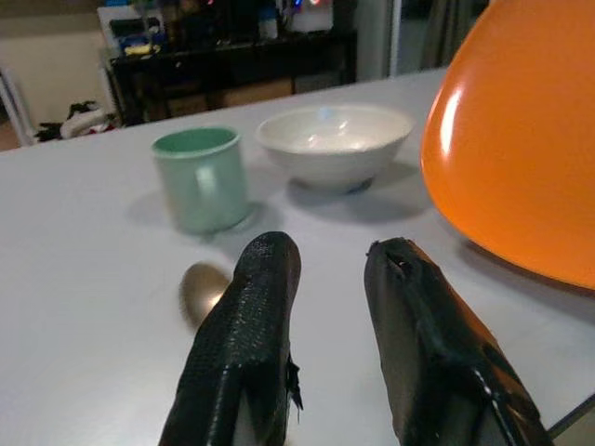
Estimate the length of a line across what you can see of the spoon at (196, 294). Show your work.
Physical size: about 4.1 cm
Edges: (182, 313), (217, 266)
Size in the image = sqrt((217 - 182)^2 + (313 - 266)^2) = 59 px
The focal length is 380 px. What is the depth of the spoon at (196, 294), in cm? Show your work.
Distance = focal length * physical size / size in the image = 380 * 4.1 / 59 = 26.4 cm
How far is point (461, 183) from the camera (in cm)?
30.1
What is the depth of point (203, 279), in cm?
26.7
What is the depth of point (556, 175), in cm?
25.9
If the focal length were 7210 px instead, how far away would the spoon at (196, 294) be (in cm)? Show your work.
Distance = focal length * physical size / size in the image = 7210 * 4.1 / 59 = 501.0 cm
